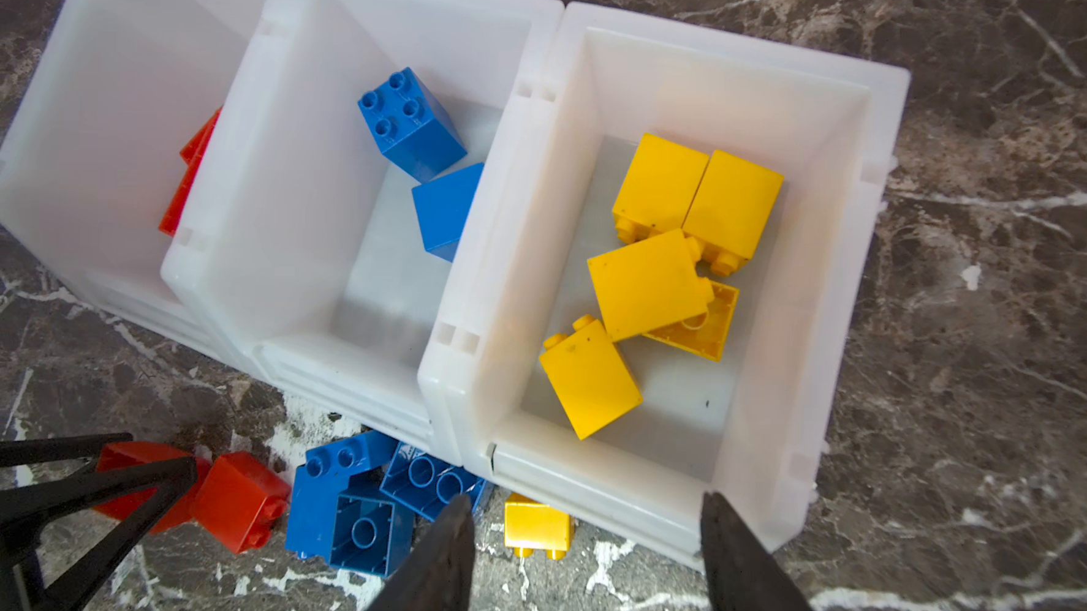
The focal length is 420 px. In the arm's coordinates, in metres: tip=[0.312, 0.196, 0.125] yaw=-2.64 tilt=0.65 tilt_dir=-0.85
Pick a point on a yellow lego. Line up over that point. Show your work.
Yellow lego: at (737, 194)
Spot straight below the gripper: (618, 430)
Error right in the picture ≈ 0.056 m
Error up in the picture ≈ 0.098 m
Picture right, in the arm's axes = (cos(yaw), sin(yaw)) = (cos(-2.64), sin(-2.64)) = (-0.877, -0.481)
Picture up, in the arm's axes = (-sin(yaw), cos(yaw)) = (0.481, -0.877)
Move = error right · picture right + error up · picture up = 0.056 · (-0.877, -0.481) + 0.098 · (0.481, -0.877) = (-0.002, -0.113) m
New position = tip + move = (0.312, 0.196) + (-0.002, -0.113) = (0.310, 0.083) m
Length of the move = √((-0.002)² + (-0.113)²) = 0.113 m
Lined up to begin with (within 0.02 m)? 0.113 ≥ 0.02, so no
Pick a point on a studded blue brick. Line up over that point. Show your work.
Studded blue brick: at (414, 133)
Spot straight below the gripper: (618, 430)
Error right in the picture ≈ -0.094 m
Error up in the picture ≈ 0.135 m
Picture right, in the arm's axes = (cos(yaw), sin(yaw)) = (cos(-2.64), sin(-2.64)) = (-0.877, -0.481)
Picture up, in the arm's axes = (-sin(yaw), cos(yaw)) = (0.481, -0.877)
Move = error right · picture right + error up · picture up = -0.094 · (-0.877, -0.481) + 0.135 · (0.481, -0.877) = (0.147, -0.073) m
New position = tip + move = (0.312, 0.196) + (0.147, -0.073) = (0.459, 0.123) m
Length of the move = √(0.147² + (-0.073)²) = 0.164 m
Lined up to begin with (within 0.02 m)? 0.164 ≥ 0.02, so no
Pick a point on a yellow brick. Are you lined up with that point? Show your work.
Yellow brick: at (651, 288)
Spot straight below the gripper: (618, 430)
Error right in the picture ≈ 0.018 m
Error up in the picture ≈ 0.058 m
Picture right, in the arm's axes = (cos(yaw), sin(yaw)) = (cos(-2.64), sin(-2.64)) = (-0.877, -0.481)
Picture up, in the arm's axes = (-sin(yaw), cos(yaw)) = (0.481, -0.877)
Move = error right · picture right + error up · picture up = 0.018 · (-0.877, -0.481) + 0.058 · (0.481, -0.877) = (0.012, -0.060) m
New position = tip + move = (0.312, 0.196) + (0.012, -0.060) = (0.324, 0.136) m
Length of the move = √(0.012² + (-0.060)²) = 0.061 m
Lined up (within 0.02 m)? 0.061 ≥ 0.02, so no
